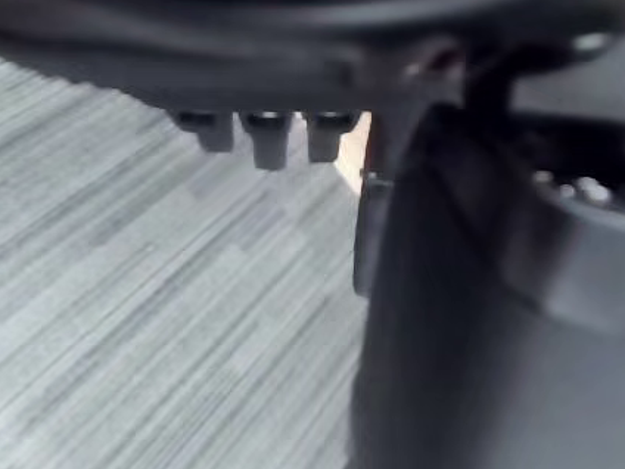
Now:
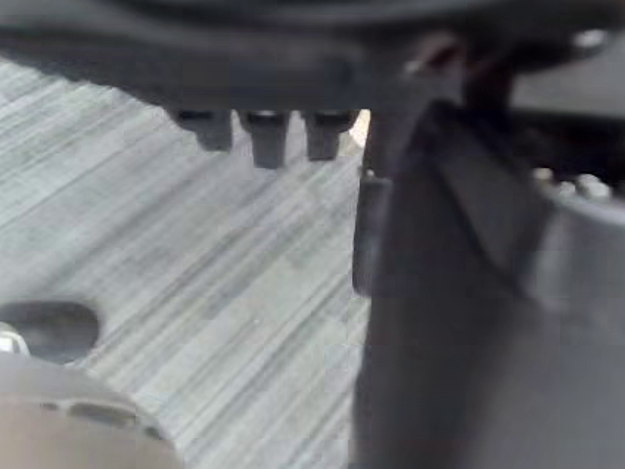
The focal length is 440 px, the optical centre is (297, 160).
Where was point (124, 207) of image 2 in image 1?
[3, 128]
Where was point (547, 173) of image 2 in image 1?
on the gripper
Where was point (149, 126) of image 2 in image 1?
hidden
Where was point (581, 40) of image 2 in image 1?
on the gripper
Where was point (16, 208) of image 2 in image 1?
out of view
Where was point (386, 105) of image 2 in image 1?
on the gripper
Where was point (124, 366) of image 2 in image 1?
[2, 293]
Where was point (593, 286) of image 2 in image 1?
moved
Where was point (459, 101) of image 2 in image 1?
on the gripper
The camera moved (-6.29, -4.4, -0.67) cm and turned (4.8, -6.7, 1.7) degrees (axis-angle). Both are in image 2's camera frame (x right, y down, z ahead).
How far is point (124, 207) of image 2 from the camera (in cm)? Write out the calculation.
In image 1: (3, 128)
Lens distortion: small
Without the rotation = (3, 128) rotated by (-4.8, 6.7, -1.7) degrees = (73, 173)
Parallax in x = 73 - 124 = -51 px
Pixels from centre = 73 - 297 = -224 px
Depth = (focal length · move right - pixels from centre · move ahead) / parallax = (440 · (-6.29) - (-224) · (-0.67)) / (-51) = (-2767.6 - 150.08) / (-51) = -2917.68 / (-51) = 57.2 cm
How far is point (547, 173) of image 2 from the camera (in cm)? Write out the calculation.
In image 1: it moves with the camera, so can't triangulate
Depth ≈ 4.6 cm
